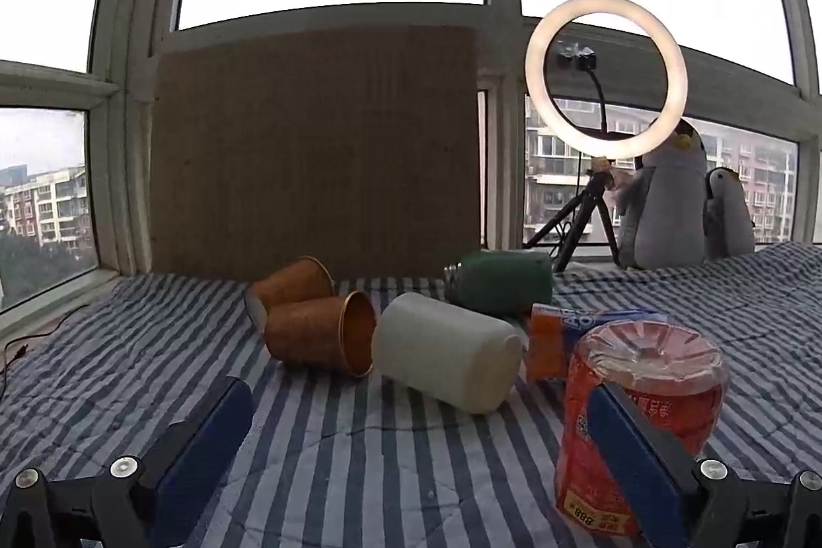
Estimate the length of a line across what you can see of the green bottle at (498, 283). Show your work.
Actual span ≈ 12.3 cm
Edges: (446, 283), (552, 283)
Span in the image = 552 − 446 = 106 px
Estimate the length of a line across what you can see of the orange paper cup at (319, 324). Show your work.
Actual span ≈ 5.8 cm
Edges: (316, 366), (322, 298)
Span in the image = √((322 − 316)² + (366 − 298)²) = 68 px
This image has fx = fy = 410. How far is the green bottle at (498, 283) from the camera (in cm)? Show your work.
Distance from the camera = focal length × actual span / span in the image = 410 × 12.3 / 106 = 47.6 cm
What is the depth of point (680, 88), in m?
0.446
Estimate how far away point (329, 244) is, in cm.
60.8
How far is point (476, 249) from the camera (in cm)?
61.7
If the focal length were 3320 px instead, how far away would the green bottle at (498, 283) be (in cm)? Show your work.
Distance from the camera = focal length × actual span / span in the image = 3320 × 12.3 / 106 = 385.2 cm
